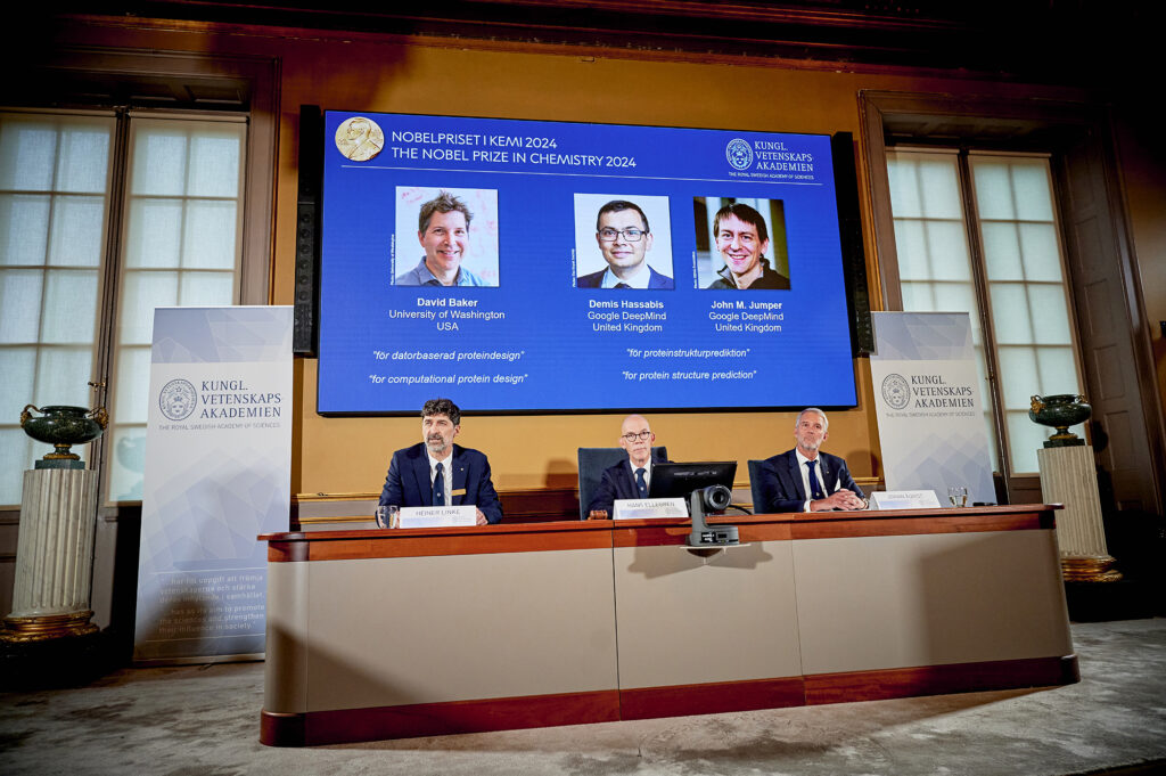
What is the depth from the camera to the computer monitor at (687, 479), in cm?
284.4
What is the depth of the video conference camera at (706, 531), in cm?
260.9
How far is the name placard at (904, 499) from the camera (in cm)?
296.5
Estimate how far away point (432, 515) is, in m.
2.662
